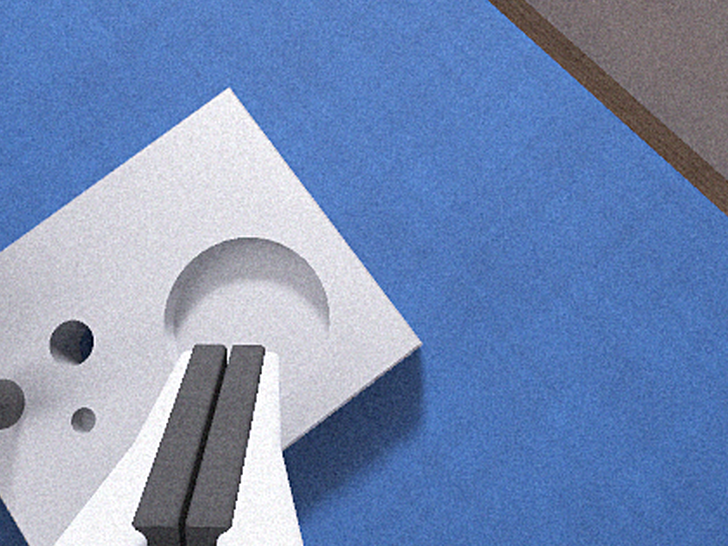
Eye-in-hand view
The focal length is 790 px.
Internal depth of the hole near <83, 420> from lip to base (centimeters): 0.6cm
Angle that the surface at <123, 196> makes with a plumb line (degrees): 90 deg
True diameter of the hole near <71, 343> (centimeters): 1.1cm
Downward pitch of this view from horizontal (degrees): 83 deg
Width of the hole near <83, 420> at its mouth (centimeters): 0.6cm
